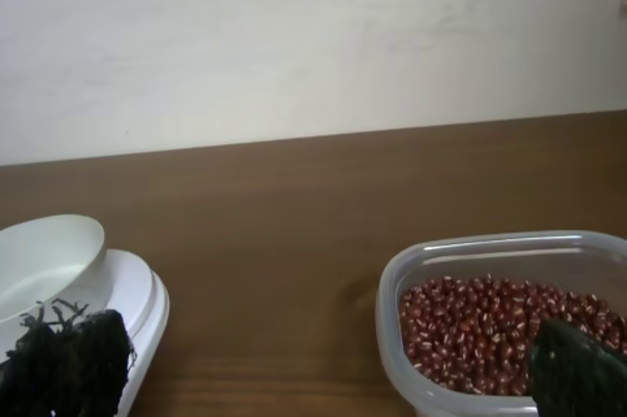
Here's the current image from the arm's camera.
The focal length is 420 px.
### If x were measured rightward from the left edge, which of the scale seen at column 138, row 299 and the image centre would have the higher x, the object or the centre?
The centre.

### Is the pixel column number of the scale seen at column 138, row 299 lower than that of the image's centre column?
Yes.

